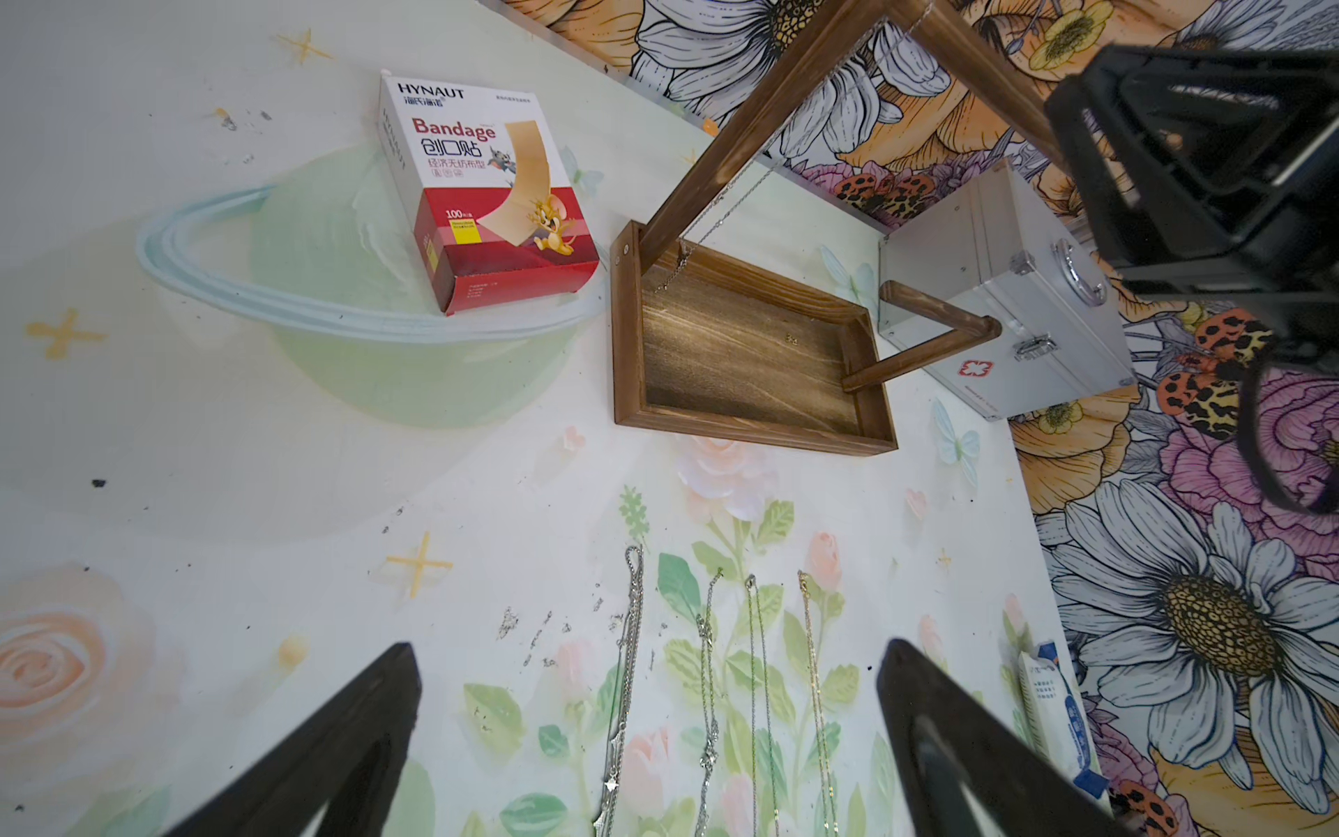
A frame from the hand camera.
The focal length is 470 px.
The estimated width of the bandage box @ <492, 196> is 109 millimetres.
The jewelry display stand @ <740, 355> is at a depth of 442 millimetres.
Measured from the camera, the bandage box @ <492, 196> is 303 millimetres away.
